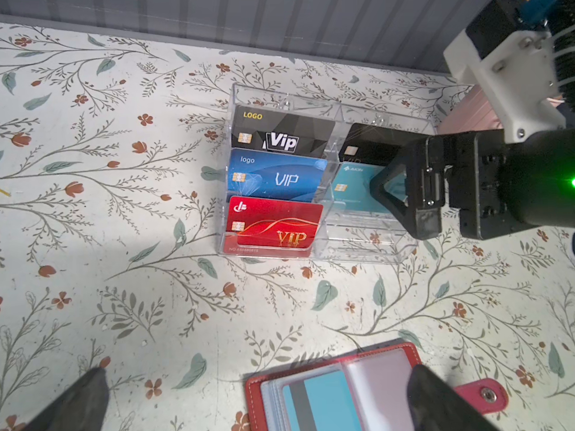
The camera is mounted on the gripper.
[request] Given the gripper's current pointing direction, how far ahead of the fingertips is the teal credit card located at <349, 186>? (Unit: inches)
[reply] 8.1 inches
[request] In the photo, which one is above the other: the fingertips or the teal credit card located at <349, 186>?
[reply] The teal credit card located at <349, 186>
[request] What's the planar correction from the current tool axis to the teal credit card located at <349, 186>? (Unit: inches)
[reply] Right by 3.6 inches, down by 0.9 inches
